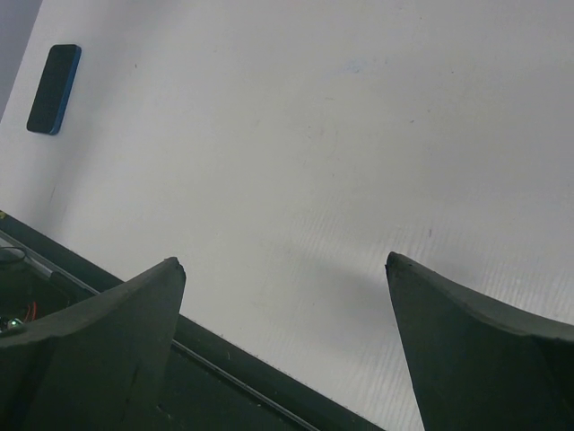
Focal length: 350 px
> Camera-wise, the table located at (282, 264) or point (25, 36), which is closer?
The table located at (282, 264)
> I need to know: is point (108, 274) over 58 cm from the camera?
No
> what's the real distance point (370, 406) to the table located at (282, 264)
14.5 cm
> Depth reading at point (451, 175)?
29.2 cm
